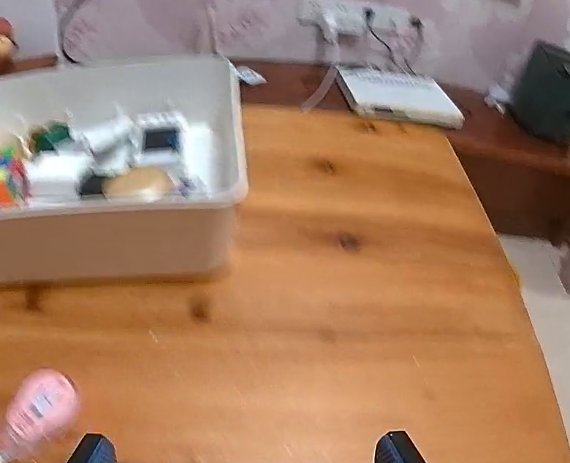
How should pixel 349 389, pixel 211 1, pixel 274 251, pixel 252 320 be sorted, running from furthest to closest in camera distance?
pixel 211 1 → pixel 274 251 → pixel 252 320 → pixel 349 389

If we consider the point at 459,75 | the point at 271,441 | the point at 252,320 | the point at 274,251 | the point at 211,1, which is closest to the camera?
the point at 271,441

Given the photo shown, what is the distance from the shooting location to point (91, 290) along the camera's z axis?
0.328 m

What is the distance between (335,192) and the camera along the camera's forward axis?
1.468 feet

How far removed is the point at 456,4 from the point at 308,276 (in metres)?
1.319

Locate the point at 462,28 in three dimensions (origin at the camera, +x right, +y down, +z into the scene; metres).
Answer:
(0.591, -0.704, 1.325)

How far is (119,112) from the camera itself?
47.7 centimetres

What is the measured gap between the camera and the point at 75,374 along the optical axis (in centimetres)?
27.4

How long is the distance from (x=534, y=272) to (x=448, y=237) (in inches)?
46.84

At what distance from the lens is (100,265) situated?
0.317m

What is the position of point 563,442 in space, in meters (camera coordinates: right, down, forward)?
(0.223, 0.150, 0.275)

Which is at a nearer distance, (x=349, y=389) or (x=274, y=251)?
(x=349, y=389)

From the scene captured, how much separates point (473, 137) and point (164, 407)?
1196mm

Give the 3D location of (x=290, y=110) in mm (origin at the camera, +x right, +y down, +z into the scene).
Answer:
(9, -155, 562)

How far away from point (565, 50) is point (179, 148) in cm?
159.6

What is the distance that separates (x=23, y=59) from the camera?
1141 mm

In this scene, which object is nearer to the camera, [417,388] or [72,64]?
[417,388]

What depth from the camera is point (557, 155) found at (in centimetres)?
126.5

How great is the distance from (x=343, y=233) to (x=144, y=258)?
0.178 m

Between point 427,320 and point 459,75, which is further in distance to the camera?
point 459,75

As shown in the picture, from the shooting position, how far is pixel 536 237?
148.5 centimetres

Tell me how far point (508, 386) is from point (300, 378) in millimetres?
168

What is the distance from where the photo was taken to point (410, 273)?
0.379 meters
